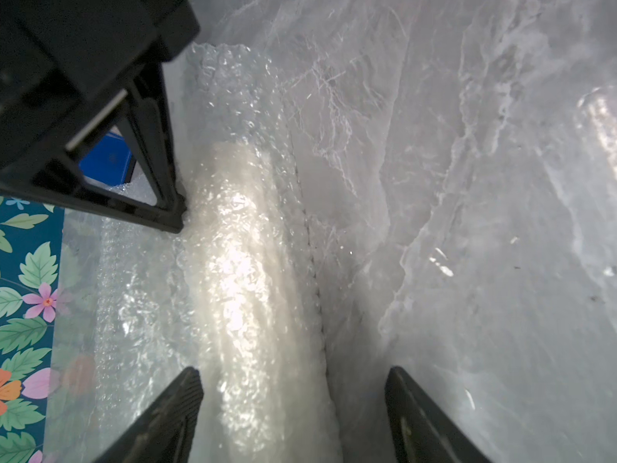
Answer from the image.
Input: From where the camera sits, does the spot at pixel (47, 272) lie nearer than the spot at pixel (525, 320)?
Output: No
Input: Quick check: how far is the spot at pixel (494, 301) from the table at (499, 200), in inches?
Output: 1.7 inches
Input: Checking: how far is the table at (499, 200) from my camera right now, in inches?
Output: 4.8 inches
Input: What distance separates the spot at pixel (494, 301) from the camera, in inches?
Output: 4.6 inches
